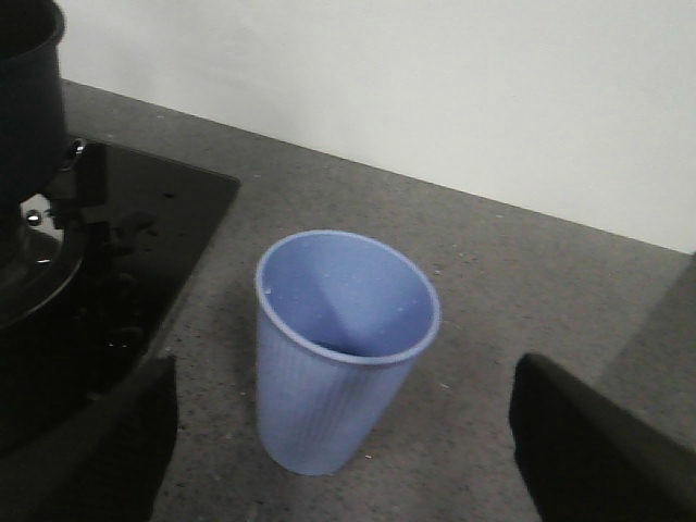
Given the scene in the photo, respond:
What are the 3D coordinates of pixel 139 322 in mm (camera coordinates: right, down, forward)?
(-126, 46, 332)

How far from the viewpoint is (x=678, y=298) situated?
0.53 m

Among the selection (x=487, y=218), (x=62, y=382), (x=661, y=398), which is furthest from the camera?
(x=487, y=218)

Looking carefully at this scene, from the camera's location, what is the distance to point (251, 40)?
48.3cm

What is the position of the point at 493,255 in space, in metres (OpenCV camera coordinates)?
(0.139, 0.006, 0.501)

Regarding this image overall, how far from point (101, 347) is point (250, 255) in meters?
0.13

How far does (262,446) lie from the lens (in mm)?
293

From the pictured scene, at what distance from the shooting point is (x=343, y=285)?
0.29 metres

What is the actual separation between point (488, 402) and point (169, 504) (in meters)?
0.21

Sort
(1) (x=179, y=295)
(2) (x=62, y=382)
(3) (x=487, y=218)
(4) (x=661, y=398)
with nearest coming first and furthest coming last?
(2) (x=62, y=382) → (1) (x=179, y=295) → (4) (x=661, y=398) → (3) (x=487, y=218)

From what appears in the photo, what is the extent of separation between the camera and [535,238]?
21.40 inches

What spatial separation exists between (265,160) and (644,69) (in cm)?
34.9

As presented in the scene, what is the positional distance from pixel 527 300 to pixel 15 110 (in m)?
0.39

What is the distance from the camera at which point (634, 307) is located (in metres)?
0.50

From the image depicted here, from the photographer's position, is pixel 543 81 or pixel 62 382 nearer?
pixel 62 382

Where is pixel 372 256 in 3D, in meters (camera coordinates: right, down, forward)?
(0.014, 0.004, 0.277)

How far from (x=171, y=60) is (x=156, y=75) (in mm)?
24

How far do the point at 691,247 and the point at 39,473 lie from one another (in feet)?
2.21

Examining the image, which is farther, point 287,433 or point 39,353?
point 39,353

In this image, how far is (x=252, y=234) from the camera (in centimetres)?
43.1

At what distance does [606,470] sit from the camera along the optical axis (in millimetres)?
81

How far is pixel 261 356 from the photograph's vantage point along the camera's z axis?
0.24 meters

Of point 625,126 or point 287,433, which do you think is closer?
point 287,433
